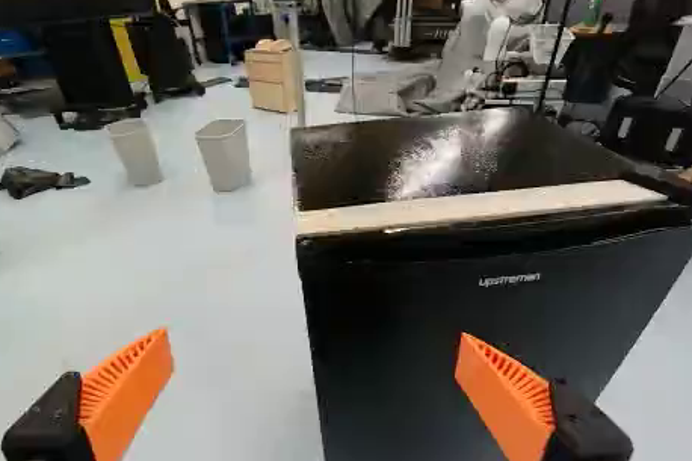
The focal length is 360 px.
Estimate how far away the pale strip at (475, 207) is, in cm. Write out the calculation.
Real size ≈ 42.2 cm
Opposite edges: (297, 226), (652, 190)
Size in the image = √((652 − 297)² + (226 − 190)²) = 357 px
Depth = focal length × real size ÷ size in the image = 360 × 42.2 ÷ 357 = 42.6 cm
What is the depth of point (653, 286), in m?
0.444
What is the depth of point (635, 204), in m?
0.398
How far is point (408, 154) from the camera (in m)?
0.551
